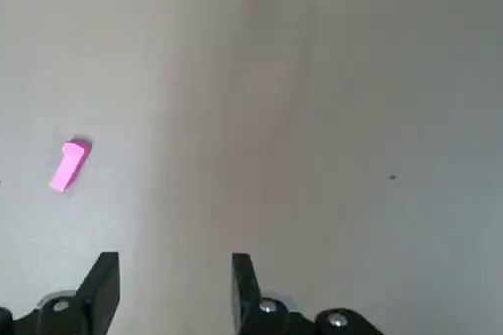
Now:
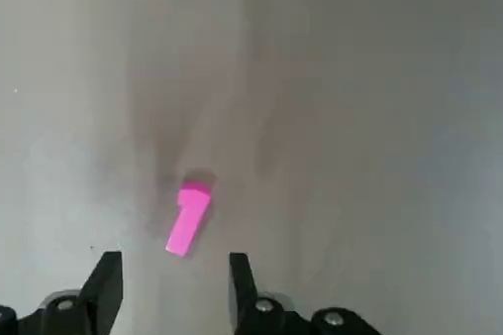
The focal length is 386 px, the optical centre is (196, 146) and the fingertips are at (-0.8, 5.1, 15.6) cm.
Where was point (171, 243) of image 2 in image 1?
[54, 181]
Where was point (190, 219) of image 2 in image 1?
[70, 165]
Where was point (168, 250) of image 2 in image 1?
[51, 185]
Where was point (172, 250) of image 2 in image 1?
[54, 186]
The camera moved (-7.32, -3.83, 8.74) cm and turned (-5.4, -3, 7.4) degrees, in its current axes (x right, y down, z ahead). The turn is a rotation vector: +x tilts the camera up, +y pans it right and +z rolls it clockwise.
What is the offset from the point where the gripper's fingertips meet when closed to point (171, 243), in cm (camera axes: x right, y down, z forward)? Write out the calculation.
In image 1: (54, 181)
Lens distortion: small
Without the rotation = (54, 181) rotated by (5.4, 3, -7.4) degrees = (80, 161)
Disparity in x = 80 - 171 = -91 px
Pixels from centre = 80 - 196 = -116 px
Depth = (focal length * move right - pixels from centre * move ahead) / disparity = (386 * (-7.32) - (-116) * 8.74) / (-91) = (-2825.52 - (-1013.84)) / (-91) = -1811.68 / (-91) = 19.9 cm
Right of the camera = (x - centre x) * depth / focal length = (171 - 196) * 19.9 / 386 = -1.3 cm
Down from the camera = (y - centre y) * depth / focal length = (243 - 146) * 19.9 / 386 = 5.0 cm
Offset = (right, down, depth) - fingertips = (-1.3, 5.0, 19.9) - (-0.8, 5.1, 15.6) = (-0.5, -0.1, 4.3) cm
Between the fingers? no
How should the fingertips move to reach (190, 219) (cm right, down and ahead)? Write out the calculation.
In image 1: (70, 165)
Lens distortion: small
Without the rotation = (70, 165) rotated by (5.4, 3, -7.4) degrees = (93, 143)
Disparity in x = 93 - 190 = -97 px
Pixels from centre = 93 - 196 = -103 px
Depth = (focal length * move right - pixels from centre * move ahead) / disparity = (386 * (-7.32) - (-103) * 8.74) / (-97) = (-2825.52 - (-900.22)) / (-97) = -1925.3 / (-97) = 19.8 cm
Right of the camera = (x - centre x) * depth / focal length = (190 - 196) * 19.8 / 386 = -0.3 cm
Down from the camera = (y - centre y) * depth / focal length = (219 - 146) * 19.8 / 386 = 3.7 cm
Offset = (right, down, depth) - fingertips = (-0.3, 3.7, 19.8) - (-0.8, 5.1, 15.6) = (0.5, -1.4, 4.2) cm
Between the fingers? no
